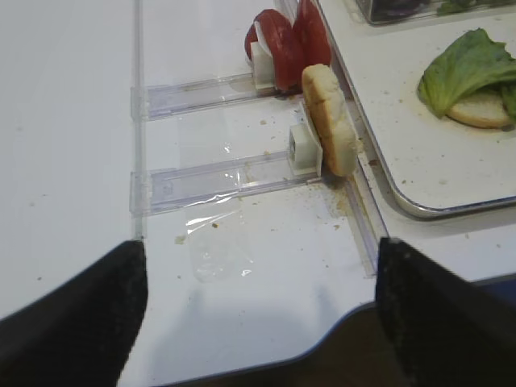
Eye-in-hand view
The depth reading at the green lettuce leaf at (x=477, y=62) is 34 cm.
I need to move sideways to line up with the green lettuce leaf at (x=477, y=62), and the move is 19 cm right.
